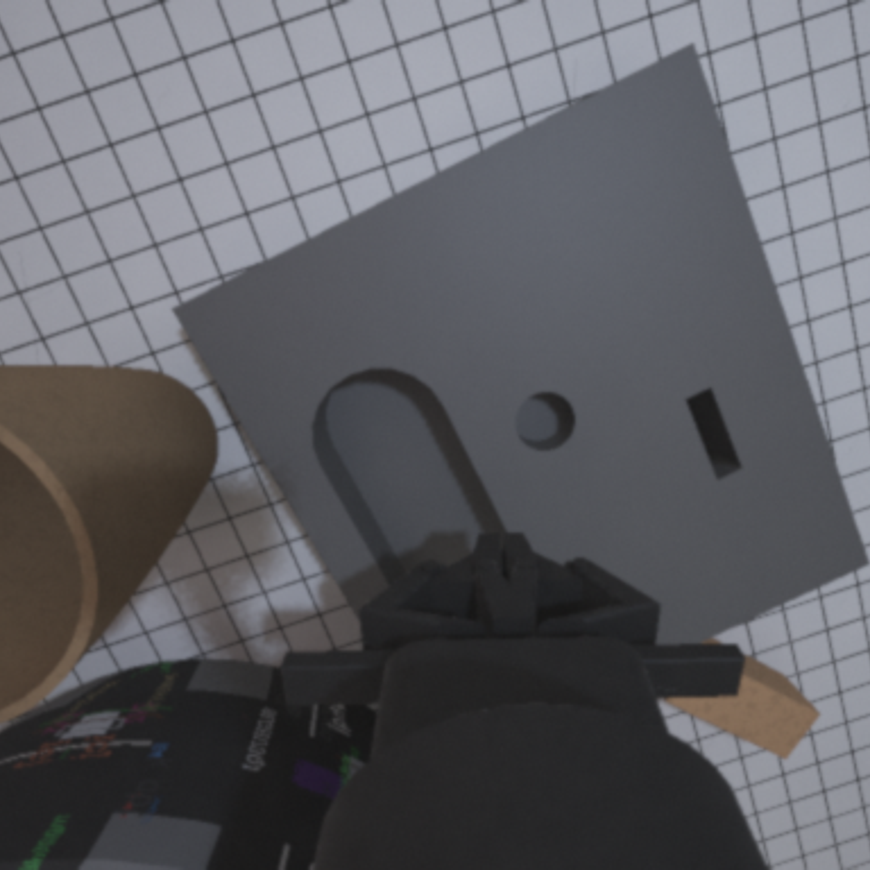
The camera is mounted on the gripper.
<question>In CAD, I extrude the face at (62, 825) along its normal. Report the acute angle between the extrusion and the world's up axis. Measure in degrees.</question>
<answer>about 90 deg</answer>
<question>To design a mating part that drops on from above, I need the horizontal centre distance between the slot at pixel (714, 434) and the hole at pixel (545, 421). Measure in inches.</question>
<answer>about 2.4 in</answer>
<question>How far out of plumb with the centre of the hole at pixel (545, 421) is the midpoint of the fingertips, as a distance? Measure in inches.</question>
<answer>about 1.7 in</answer>
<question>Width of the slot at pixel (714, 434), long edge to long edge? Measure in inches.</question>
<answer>about 0.4 in</answer>
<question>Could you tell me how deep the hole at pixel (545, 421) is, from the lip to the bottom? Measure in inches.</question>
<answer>about 0.6 in</answer>
